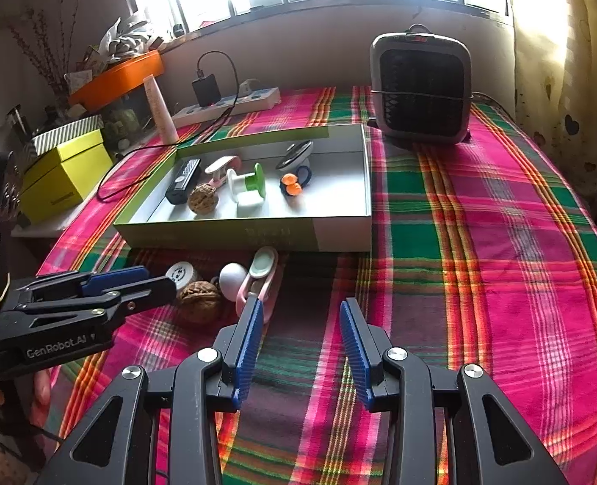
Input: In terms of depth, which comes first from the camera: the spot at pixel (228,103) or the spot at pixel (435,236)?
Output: the spot at pixel (435,236)
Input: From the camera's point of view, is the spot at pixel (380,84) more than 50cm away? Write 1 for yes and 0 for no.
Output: 0
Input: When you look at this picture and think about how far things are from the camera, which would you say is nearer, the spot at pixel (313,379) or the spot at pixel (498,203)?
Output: the spot at pixel (313,379)
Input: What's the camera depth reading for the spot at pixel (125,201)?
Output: ~32.3cm
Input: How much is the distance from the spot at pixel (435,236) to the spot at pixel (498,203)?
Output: ~9.0cm
